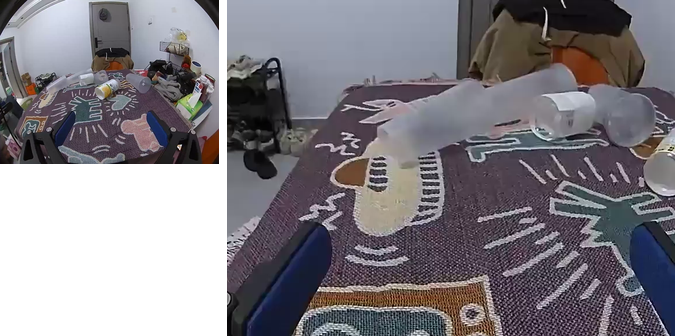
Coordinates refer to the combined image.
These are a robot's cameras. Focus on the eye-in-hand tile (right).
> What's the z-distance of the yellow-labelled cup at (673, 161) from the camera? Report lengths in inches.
About 15.3 in
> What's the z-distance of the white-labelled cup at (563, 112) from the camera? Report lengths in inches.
About 19.8 in
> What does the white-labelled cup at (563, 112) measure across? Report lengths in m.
About 0.066 m
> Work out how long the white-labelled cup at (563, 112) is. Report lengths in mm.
About 96 mm
